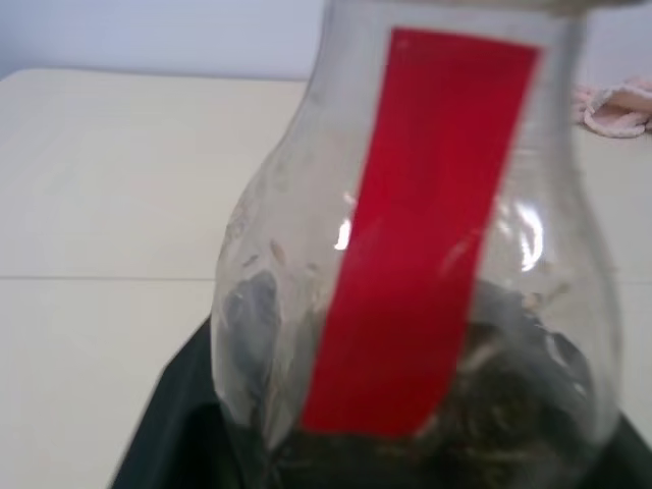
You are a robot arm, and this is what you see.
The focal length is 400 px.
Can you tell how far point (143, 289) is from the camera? 8.3 inches
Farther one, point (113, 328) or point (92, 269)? point (92, 269)
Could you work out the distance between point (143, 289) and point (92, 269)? 1.5 inches
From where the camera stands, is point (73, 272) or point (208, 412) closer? point (208, 412)
